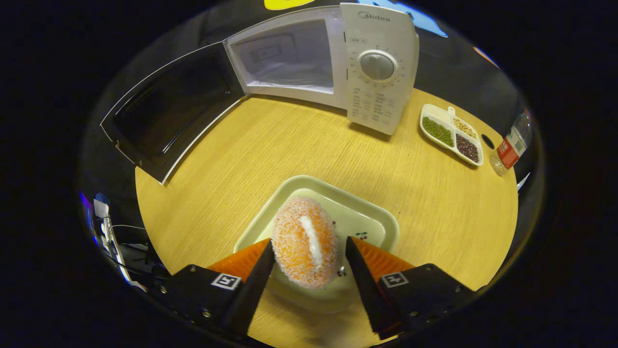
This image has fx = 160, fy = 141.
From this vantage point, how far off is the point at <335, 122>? Its depth is about 251 mm.
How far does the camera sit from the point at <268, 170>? The point at <268, 170> sits about 214 mm away.
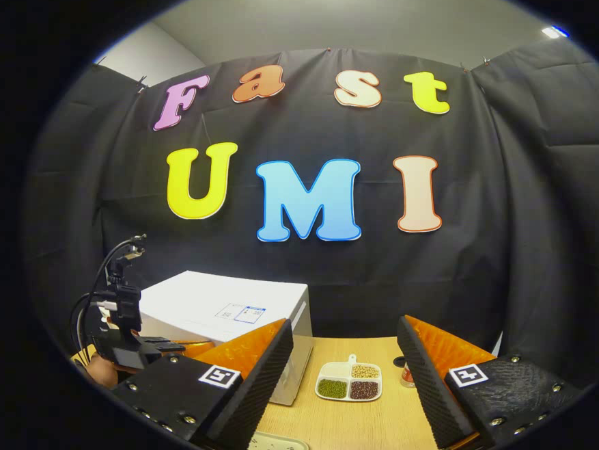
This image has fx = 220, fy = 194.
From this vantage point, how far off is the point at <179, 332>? Its depth is about 316 mm.
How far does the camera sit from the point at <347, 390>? The point at <347, 390> sits about 355 mm away.
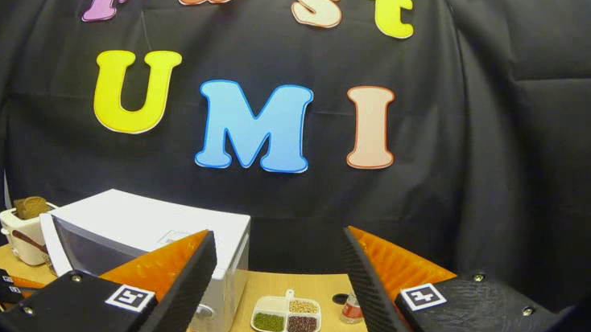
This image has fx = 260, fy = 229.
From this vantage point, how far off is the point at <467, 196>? Its depth is about 665 mm.
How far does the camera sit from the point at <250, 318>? The point at <250, 318> sits about 497 mm away.
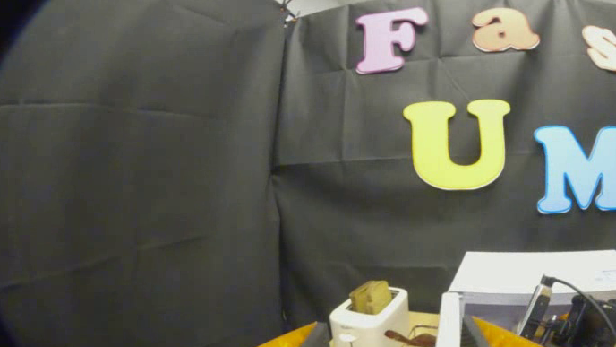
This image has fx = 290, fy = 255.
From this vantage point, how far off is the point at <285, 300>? Its depth is about 1056 mm.
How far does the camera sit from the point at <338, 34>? The point at <338, 34> sits about 1147 mm away.
